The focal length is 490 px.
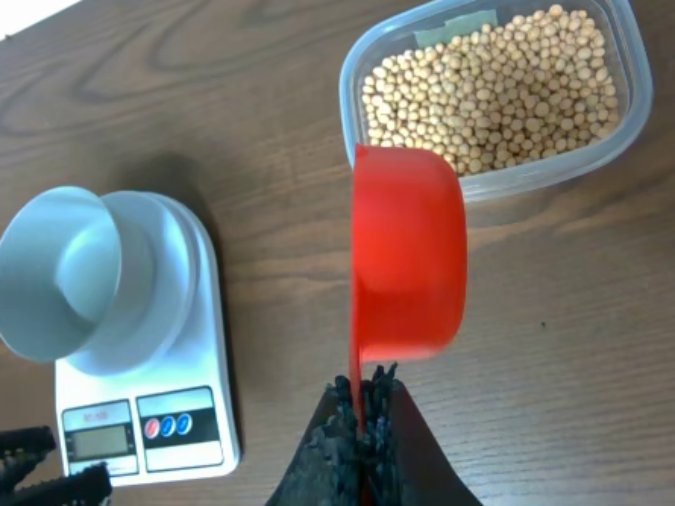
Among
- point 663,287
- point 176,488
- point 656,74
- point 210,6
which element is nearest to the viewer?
point 663,287

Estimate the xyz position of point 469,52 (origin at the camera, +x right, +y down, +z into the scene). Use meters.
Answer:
(0.079, -0.120, 0.291)

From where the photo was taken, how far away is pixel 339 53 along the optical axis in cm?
38.4

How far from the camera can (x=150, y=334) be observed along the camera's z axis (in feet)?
1.155

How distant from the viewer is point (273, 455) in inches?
13.56

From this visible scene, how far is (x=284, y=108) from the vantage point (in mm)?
392

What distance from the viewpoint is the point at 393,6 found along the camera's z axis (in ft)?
1.227

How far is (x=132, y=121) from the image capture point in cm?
44.9

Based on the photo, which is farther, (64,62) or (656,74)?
(64,62)

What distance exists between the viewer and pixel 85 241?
37.4 cm

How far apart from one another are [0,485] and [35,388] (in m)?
0.193

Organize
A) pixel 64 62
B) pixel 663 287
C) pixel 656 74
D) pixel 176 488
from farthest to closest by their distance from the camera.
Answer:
pixel 64 62 → pixel 176 488 → pixel 656 74 → pixel 663 287

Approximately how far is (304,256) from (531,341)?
0.165m

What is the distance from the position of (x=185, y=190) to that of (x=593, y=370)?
328mm

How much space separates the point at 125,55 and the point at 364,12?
23.8 centimetres

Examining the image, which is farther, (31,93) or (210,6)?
(31,93)

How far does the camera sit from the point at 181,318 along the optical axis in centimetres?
35.1

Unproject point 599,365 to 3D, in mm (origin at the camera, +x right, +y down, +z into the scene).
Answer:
(153, 66, 282)

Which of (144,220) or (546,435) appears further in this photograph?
(144,220)

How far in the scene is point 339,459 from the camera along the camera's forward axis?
0.232 feet

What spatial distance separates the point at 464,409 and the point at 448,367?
0.027 m

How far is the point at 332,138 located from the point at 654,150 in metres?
0.213

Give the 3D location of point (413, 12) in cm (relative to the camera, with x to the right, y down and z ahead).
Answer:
(4.5, -14.1, 28.6)
